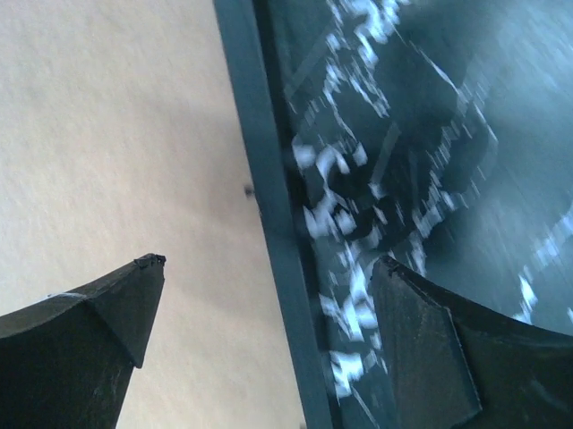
Please report the distance between the lens and the spot at pixel <256, 36>.

15 centimetres.

Given 10 centimetres, is the spot at pixel <269, 353> nearer the camera than that?

No.

Of the spot at pixel <53, 153> and the spot at pixel <28, 371>, which lies nearer to the camera?

The spot at pixel <28, 371>.

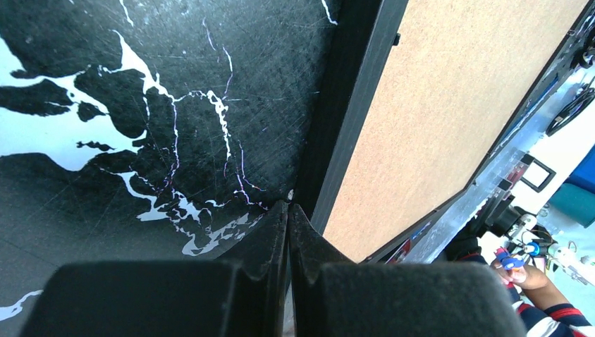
Please report the distance between the lens and the spot at pixel <41, 157>.

7 centimetres.

Given 4 centimetres, is the spot at pixel <22, 216> nearer the camera than that?

No.

Of the spot at pixel <208, 204> and the spot at pixel <280, 253>, which lies nearer to the camera?

The spot at pixel <280, 253>.

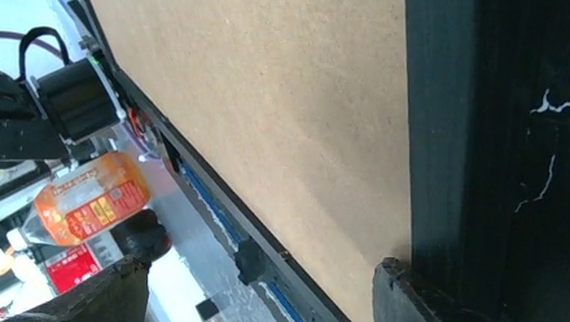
Please report the distance between the lens and the spot at pixel <194, 246>.

65 centimetres.

Given 63 centimetres, is the spot at pixel <43, 193> nearer the camera than that?

No.

Of the spot at pixel <459, 241> and the spot at pixel <464, 102>, which lies nearer to the camera?

The spot at pixel <464, 102>.

